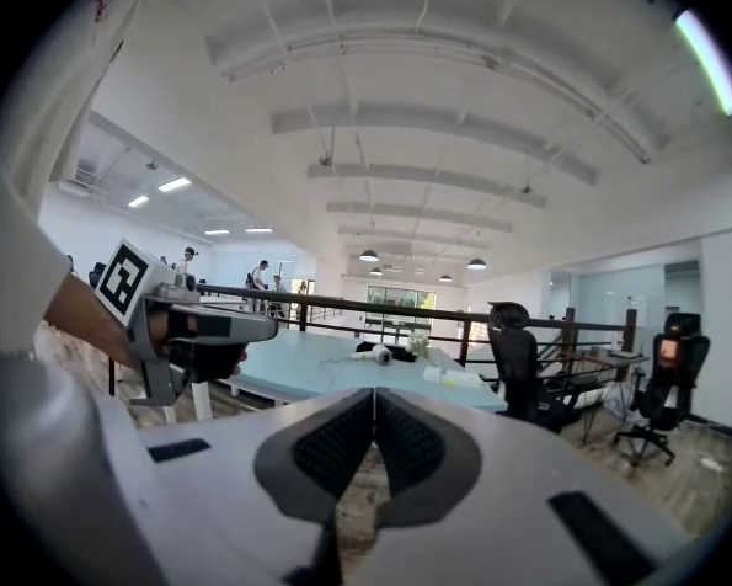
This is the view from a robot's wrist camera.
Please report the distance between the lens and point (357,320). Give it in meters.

7.067 meters.

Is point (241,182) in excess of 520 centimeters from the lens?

No.

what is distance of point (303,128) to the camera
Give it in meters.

2.211 meters.

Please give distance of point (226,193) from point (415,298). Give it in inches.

227.4 inches.

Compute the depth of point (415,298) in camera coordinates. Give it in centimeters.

628.9 centimeters.

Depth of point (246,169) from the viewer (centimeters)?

223.2 centimeters.

